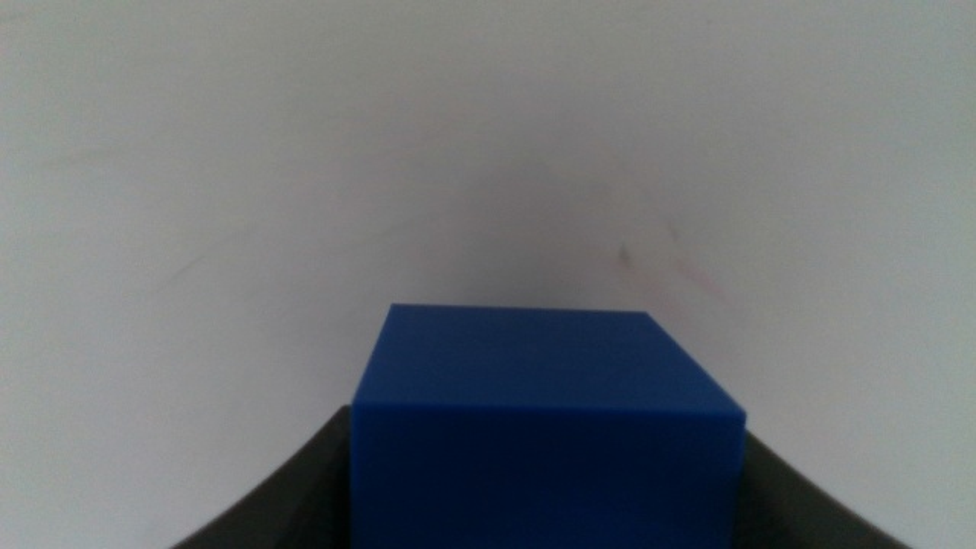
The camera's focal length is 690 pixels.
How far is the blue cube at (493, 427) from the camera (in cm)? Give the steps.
True span ≈ 5.6 cm
Opposite edges: (351, 427), (743, 427)
Apparent span = 743 - 351 = 392 px
Depth = focal length * true span / apparent span = 690 * 5.6 / 392 = 9.9 cm
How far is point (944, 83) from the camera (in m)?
0.181
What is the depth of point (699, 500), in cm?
10.0
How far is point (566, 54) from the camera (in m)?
0.176
